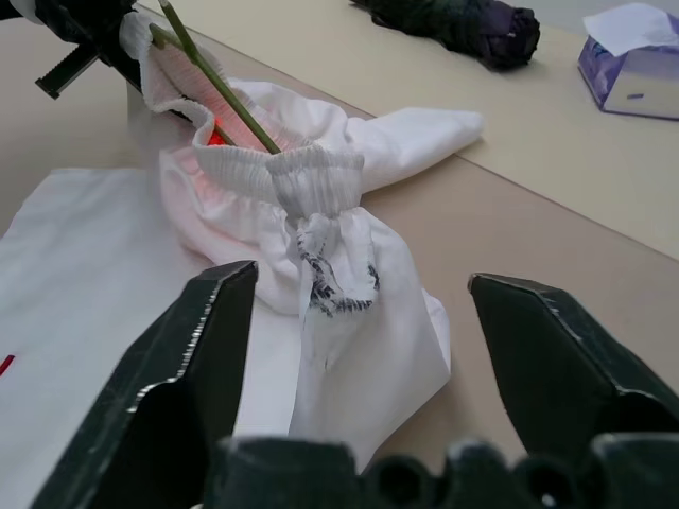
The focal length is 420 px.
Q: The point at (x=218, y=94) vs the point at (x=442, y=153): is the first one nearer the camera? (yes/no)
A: yes
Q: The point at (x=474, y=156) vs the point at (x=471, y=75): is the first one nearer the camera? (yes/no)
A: yes
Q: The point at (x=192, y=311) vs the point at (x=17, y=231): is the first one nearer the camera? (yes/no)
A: yes
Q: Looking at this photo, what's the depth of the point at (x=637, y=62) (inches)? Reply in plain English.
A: The camera's distance to the point at (x=637, y=62) comes out to 15.5 inches.
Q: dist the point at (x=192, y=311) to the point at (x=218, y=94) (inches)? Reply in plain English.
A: Taking depth into account, the point at (x=192, y=311) and the point at (x=218, y=94) are 8.5 inches apart.
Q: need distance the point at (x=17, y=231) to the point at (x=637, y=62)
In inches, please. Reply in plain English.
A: Measured in 3D, the distance from the point at (x=17, y=231) to the point at (x=637, y=62) is 20.8 inches.
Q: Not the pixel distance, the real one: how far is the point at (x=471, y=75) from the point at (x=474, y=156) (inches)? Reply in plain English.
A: The vector from the point at (x=471, y=75) to the point at (x=474, y=156) has a length of 7.3 inches.
